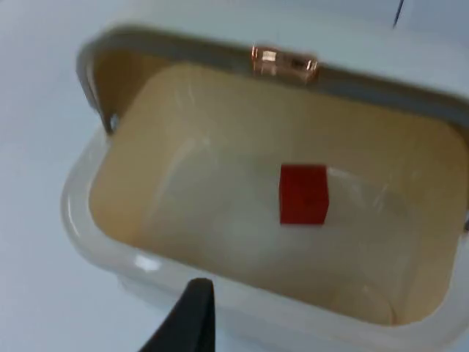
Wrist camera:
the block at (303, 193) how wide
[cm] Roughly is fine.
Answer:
around 5cm
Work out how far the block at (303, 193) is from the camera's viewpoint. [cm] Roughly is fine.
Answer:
around 47cm
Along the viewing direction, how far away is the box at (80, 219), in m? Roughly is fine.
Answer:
around 0.38m
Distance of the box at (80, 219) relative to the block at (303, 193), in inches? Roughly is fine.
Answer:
around 9in
